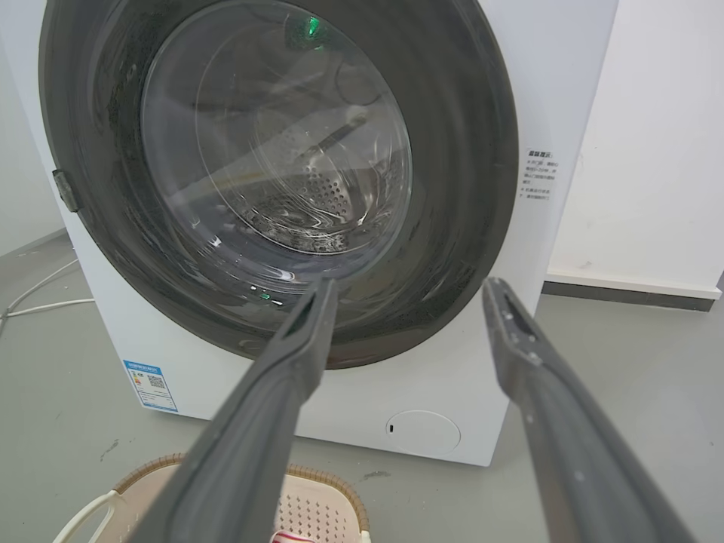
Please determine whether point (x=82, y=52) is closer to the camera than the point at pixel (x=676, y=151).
yes
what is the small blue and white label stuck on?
it's stuck on the lower left of the washing machine's front.
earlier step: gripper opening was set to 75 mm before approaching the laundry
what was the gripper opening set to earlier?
it was set to 75 mm.
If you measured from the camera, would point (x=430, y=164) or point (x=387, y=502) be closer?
point (x=430, y=164)
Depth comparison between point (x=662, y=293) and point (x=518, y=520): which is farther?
point (x=662, y=293)
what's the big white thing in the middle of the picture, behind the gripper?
it's a front-loading washing machine.
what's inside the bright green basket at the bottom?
the basket is pale pink or beige, not green, and there's a bit of red and white cloth in it.
